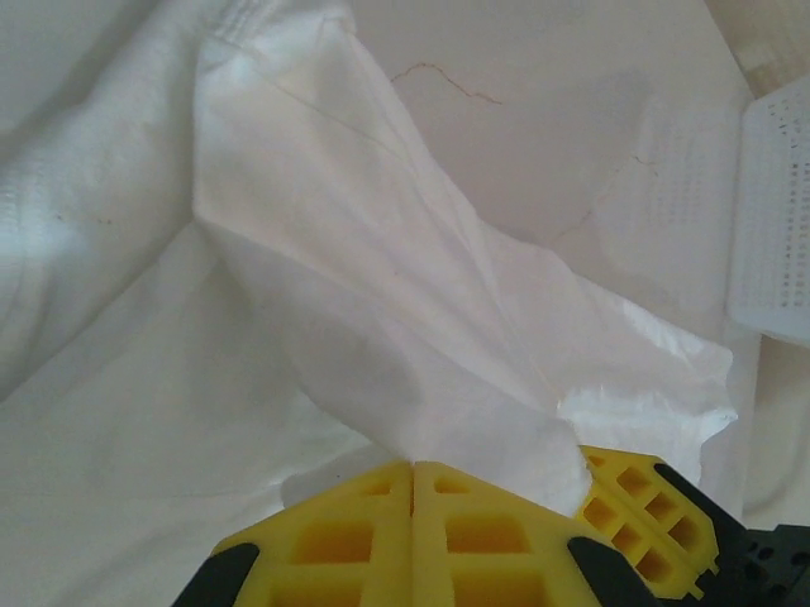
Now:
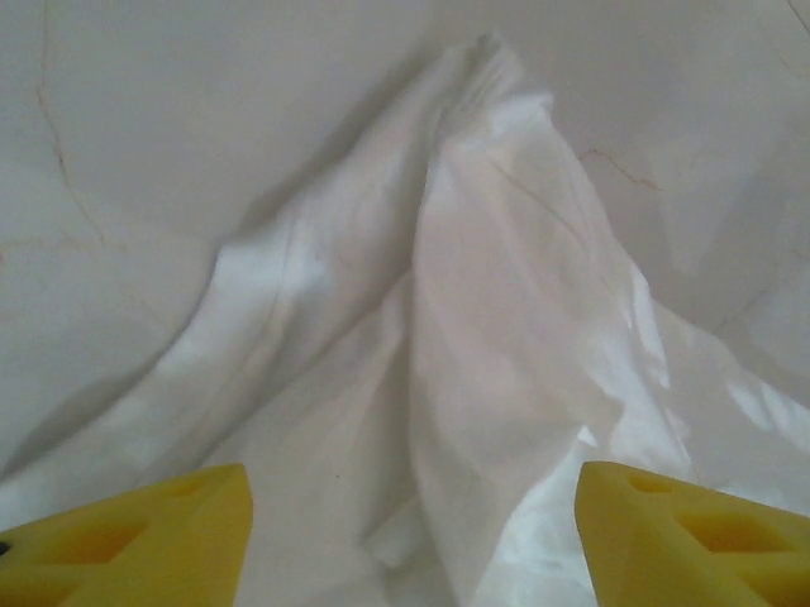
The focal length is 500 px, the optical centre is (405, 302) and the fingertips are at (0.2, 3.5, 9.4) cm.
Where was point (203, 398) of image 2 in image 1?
out of view
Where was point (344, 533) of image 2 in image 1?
[150, 488]
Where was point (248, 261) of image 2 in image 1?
out of view
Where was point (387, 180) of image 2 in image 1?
[149, 118]
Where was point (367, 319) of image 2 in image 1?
[142, 278]
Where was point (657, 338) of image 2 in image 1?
[488, 259]
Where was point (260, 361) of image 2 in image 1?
[11, 337]
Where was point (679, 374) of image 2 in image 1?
[513, 291]
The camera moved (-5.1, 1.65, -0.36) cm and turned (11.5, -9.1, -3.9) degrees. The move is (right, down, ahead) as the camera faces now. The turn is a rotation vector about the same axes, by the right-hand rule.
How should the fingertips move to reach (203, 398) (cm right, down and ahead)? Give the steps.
Same point in image 1: out of view, so can't triangulate
Depth ≈ 15.9 cm
Right of the camera = (x - centre x) × depth / focal length = (203 - 405) × 15.9 / 500 = -6.4 cm
Down from the camera = (y - centre y) × depth / focal length = (398 - 302) × 15.9 / 500 = 3.1 cm
From the fingertips = (right, down, depth) - fingertips = (-6.4, 3.1, 15.9) - (0.2, 3.5, 9.4) = (-6.6, -0.4, 6.5) cm
Between the fingers? no
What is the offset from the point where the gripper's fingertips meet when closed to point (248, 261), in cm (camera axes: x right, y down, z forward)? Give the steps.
Same point in image 1: out of view, so can't triangulate
Depth ≈ 17.1 cm
Right of the camera = (x - centre x) × depth / focal length = (248 - 405) × 17.1 / 500 = -5.4 cm
Down from the camera = (y - centre y) × depth / focal length = (261 - 302) × 17.1 / 500 = -1.4 cm
From the fingertips = (right, down, depth) - fingertips = (-5.4, -1.4, 17.1) - (0.2, 3.5, 9.4) = (-5.6, -4.9, 7.7) cm
Between the fingers? no
